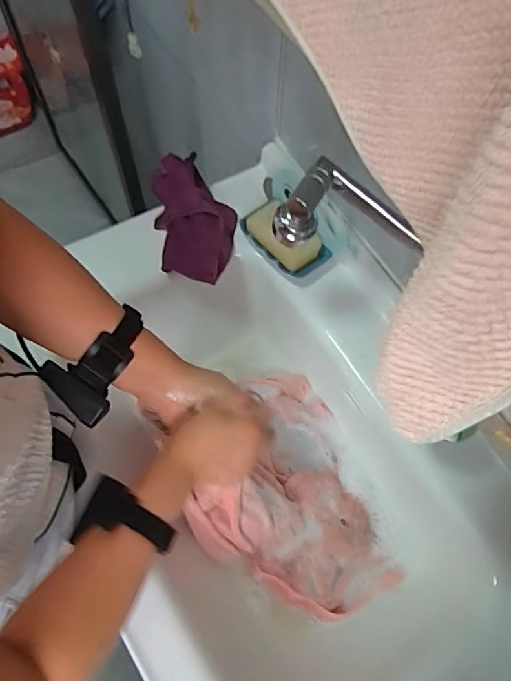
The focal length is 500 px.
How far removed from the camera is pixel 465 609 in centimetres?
55.6

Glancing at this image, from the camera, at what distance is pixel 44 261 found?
1.450ft

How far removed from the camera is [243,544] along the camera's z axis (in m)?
0.600

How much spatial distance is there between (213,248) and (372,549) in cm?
46.7

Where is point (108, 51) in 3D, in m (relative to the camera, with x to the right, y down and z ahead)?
(-0.274, -0.520, 1.092)

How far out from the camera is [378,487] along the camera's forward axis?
25.54 inches

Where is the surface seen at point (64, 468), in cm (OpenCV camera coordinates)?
(-18.6, 13.8, 48.4)

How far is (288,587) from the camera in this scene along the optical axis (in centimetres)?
60.7

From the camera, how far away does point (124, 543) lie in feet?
1.256

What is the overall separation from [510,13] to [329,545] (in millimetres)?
581

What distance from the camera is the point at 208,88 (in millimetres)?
913

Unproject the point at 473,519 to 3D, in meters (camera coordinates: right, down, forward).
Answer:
(0.274, 0.234, 0.572)

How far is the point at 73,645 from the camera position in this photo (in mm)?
322

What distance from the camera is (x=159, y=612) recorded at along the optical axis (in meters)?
0.490

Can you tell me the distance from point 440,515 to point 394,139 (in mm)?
465

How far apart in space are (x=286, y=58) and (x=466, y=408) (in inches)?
21.03

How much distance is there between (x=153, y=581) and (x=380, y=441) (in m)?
0.336

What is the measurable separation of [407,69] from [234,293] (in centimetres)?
48.7
